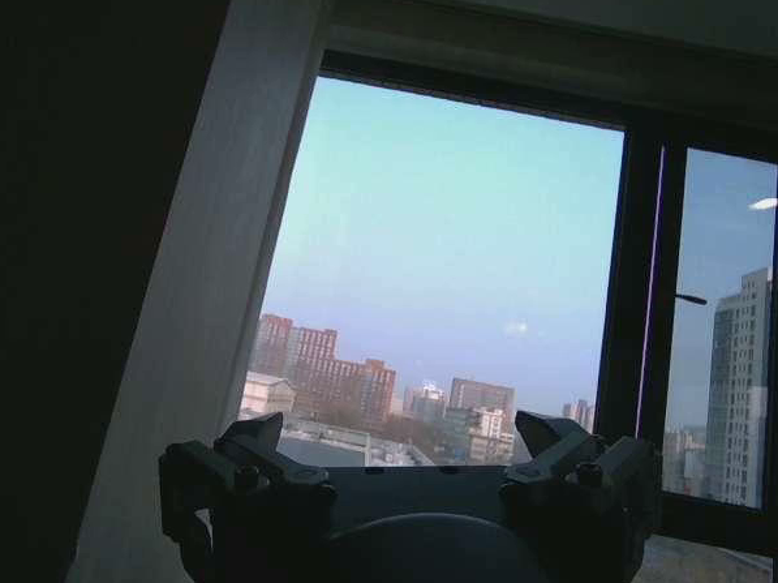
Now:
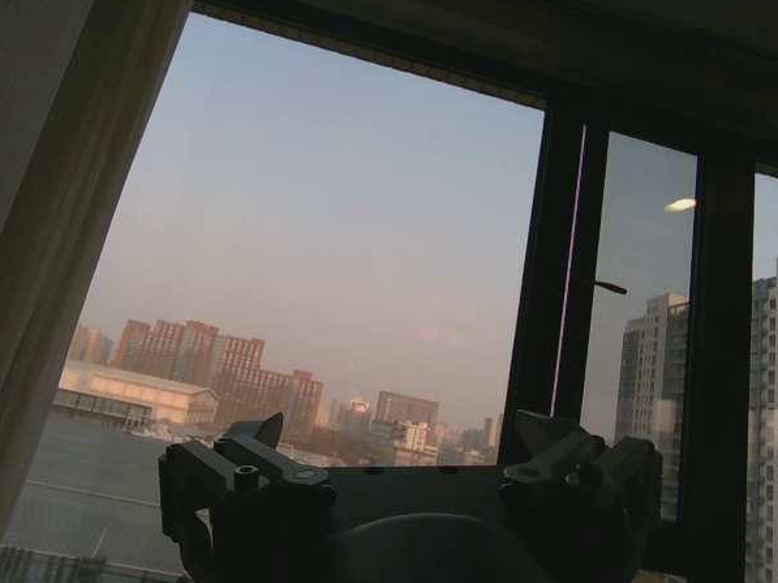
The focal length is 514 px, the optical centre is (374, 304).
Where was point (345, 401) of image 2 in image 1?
[418, 388]
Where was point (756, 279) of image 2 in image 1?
out of view
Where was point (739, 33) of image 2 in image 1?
out of view
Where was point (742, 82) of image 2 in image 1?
out of view
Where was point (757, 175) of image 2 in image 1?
out of view
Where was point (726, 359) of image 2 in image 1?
out of view
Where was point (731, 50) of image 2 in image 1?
out of view
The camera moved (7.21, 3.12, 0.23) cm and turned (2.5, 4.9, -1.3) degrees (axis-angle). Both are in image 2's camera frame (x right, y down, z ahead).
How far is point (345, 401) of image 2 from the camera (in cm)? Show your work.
Same point in image 1: (418, 388)
Lens distortion: small
Without the rotation = (418, 388) rotated by (-2.5, -4.9, 1.3) degrees = (372, 411)
Parallax in x = 372 − 345 = 27 px
Pixels from centre = 372 − 374 = -2 px
Depth = (focal length × move right − pixels from centre × move ahead) ÷ parallax = (514 × 7.21 − (-2) × 0.23) ÷ 27 = (3705.94 − (-0.46)) ÷ 27 = 3706.4 ÷ 27 = 137.3 cm
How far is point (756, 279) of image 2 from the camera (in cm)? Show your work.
Same point in image 1: out of view, so can't triangulate
Depth ≈ 158.5 cm
